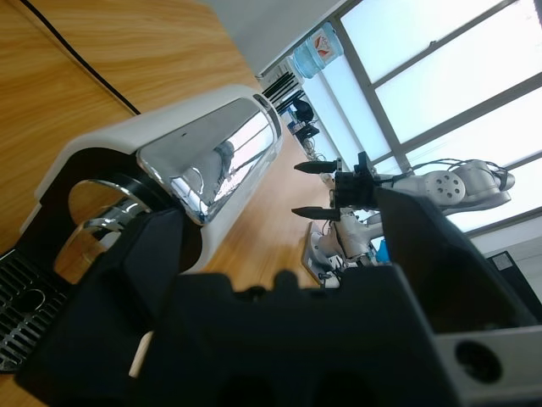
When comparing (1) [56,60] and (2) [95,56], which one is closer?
(1) [56,60]

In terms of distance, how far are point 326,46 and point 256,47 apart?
0.608m

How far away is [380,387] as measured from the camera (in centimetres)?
3.8

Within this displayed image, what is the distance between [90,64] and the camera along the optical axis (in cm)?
36.8

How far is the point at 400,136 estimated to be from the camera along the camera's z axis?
8.123 feet

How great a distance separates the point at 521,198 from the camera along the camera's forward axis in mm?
2423

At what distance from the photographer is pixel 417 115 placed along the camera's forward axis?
2.361 m

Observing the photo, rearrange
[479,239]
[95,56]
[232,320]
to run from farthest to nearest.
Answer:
[479,239] → [95,56] → [232,320]

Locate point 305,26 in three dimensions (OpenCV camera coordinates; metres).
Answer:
(0.230, -1.549, 2.007)

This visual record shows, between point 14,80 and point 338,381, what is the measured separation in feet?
1.422

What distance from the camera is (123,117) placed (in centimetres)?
38.2

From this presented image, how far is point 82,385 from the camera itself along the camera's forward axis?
61 millimetres

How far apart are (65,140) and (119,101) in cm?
12.4

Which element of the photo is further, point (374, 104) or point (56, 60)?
point (374, 104)

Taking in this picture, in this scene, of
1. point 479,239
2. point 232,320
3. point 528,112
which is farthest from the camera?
point 479,239

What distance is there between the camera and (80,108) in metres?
0.331

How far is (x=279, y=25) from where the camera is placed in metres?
2.036

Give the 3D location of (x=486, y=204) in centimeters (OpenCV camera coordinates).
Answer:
(38.9, -2.8, 46.2)

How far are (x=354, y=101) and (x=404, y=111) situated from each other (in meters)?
0.475

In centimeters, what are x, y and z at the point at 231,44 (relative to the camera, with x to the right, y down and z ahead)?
(-15.1, -58.7, 84.0)

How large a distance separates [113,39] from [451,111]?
2721 millimetres

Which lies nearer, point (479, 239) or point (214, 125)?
point (214, 125)

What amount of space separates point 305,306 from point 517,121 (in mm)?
3121
